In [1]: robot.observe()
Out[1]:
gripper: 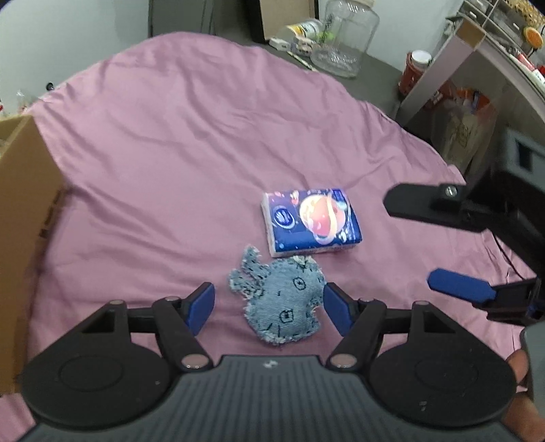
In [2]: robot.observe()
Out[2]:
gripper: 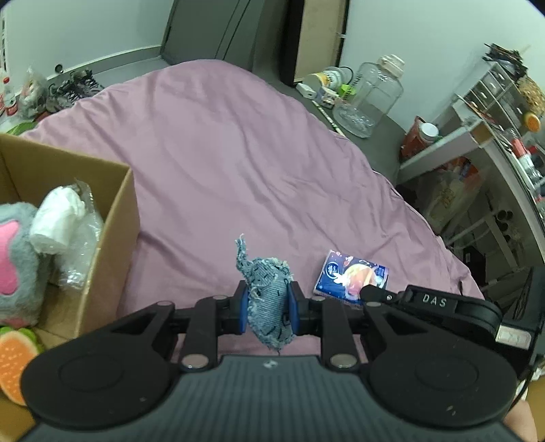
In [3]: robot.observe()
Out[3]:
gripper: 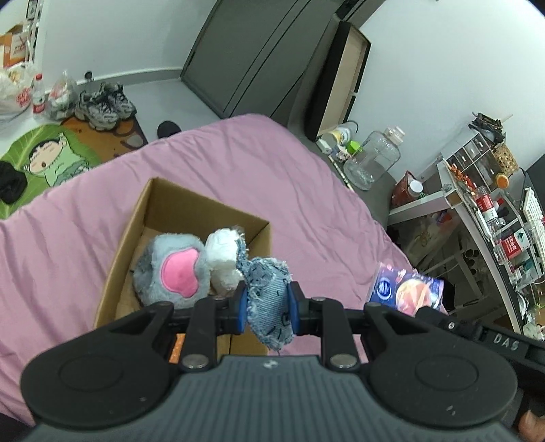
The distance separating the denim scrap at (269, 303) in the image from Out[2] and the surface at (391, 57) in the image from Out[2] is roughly 598 millimetres.
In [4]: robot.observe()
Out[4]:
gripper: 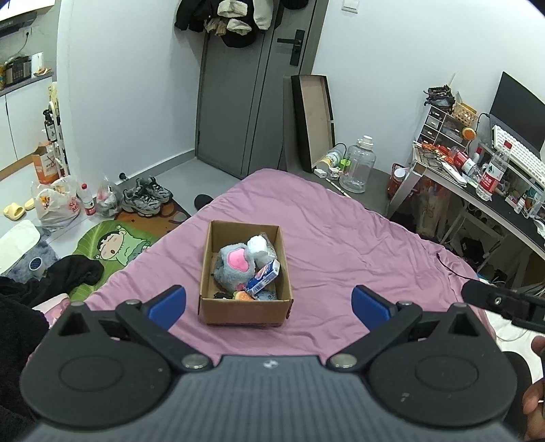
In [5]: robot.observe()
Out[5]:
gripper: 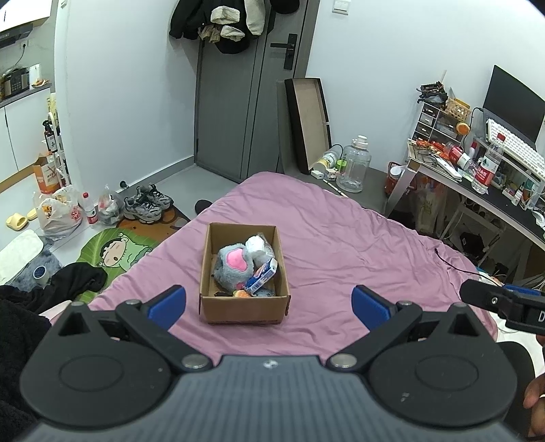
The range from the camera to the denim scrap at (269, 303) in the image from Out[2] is 134 millimetres.
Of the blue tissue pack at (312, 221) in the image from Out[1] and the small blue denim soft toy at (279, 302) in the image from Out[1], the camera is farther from the blue tissue pack.
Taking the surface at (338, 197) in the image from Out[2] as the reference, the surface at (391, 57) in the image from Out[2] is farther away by 75 millimetres.
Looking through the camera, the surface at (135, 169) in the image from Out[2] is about 258 millimetres away.
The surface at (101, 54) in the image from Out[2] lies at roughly 865 millimetres from the camera.
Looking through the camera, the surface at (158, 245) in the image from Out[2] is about 227 millimetres away.
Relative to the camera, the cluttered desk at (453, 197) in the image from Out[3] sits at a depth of 518 millimetres.
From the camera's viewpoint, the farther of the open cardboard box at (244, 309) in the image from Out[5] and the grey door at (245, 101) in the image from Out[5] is the grey door.
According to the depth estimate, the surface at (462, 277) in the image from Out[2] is 395 millimetres from the camera.
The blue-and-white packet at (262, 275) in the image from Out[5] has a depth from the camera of 480 millimetres.
